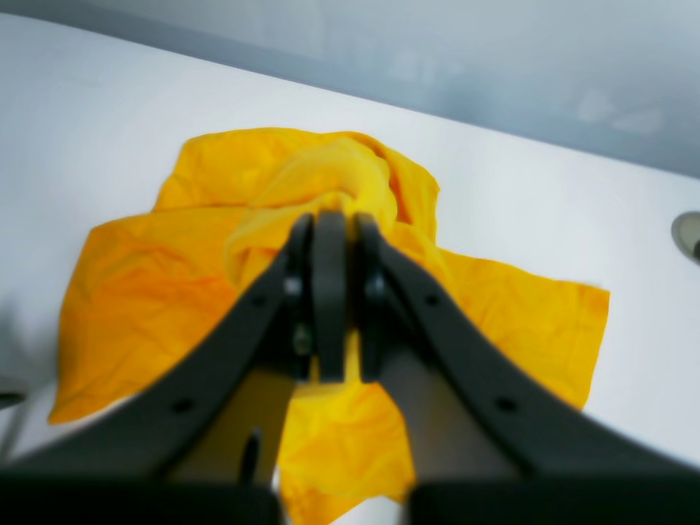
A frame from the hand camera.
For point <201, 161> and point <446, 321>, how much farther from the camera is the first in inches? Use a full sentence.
Relative to the camera, point <201, 161> is deeper than point <446, 321> by 13.7 in.

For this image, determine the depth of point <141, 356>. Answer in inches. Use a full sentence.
Point <141, 356> appears at a camera distance of 12.8 in.

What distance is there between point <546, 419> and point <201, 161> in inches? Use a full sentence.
The distance of point <546, 419> from point <201, 161> is about 17.0 in.

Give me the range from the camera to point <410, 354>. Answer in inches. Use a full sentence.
Seen from the camera, point <410, 354> lies at a depth of 3.1 in.

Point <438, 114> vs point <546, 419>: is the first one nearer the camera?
No.

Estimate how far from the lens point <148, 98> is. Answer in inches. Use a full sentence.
Point <148, 98> is at a depth of 18.8 in.

